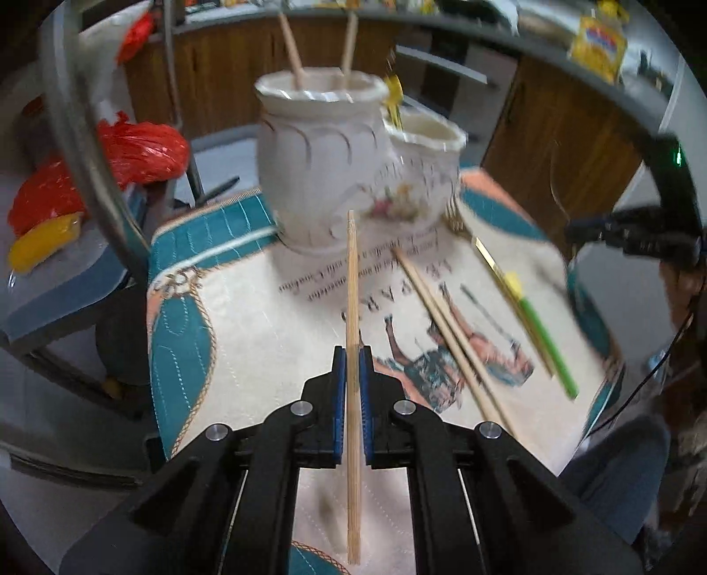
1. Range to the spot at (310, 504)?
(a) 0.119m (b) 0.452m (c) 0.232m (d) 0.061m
a
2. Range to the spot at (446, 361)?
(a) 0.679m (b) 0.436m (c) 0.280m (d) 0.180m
d
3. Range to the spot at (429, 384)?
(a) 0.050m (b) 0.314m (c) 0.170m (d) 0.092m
c
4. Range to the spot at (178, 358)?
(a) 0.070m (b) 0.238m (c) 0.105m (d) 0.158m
d
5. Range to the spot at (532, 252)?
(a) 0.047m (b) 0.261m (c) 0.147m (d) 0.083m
b
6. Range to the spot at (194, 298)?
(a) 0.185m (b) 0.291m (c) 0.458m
a
